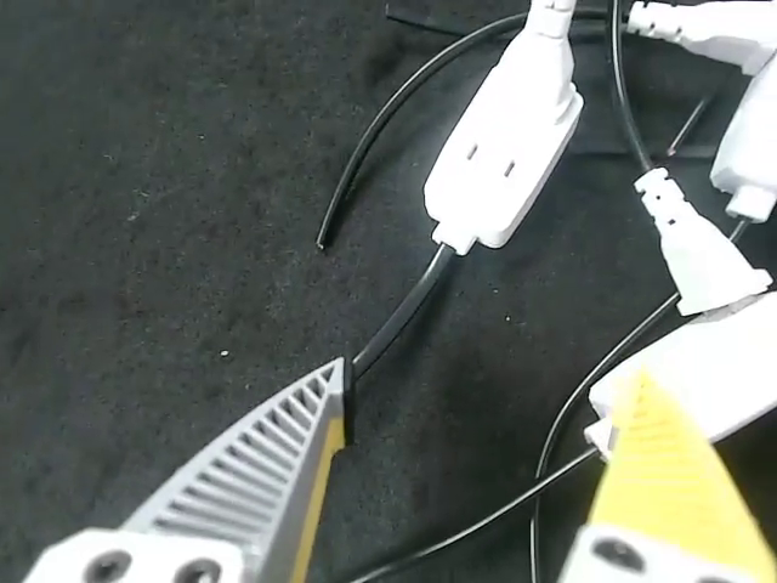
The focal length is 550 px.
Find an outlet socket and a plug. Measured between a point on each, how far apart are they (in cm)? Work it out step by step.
Outlet socket: at (504, 132), depth ~ 15.9 cm
Plug: at (699, 249), depth ~ 14.2 cm
Gap across the image ~ 5.7 cm
Depth gap = 15.9 - 14.2 = 1.7 cm
Total distance = sqrt(gap across the image**2 + depth gap**2) = sqrt(5.7**2 + 1.7**2) = 5.9 cm
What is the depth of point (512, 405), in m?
0.162
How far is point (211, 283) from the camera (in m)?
0.187
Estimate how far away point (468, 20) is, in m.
0.198
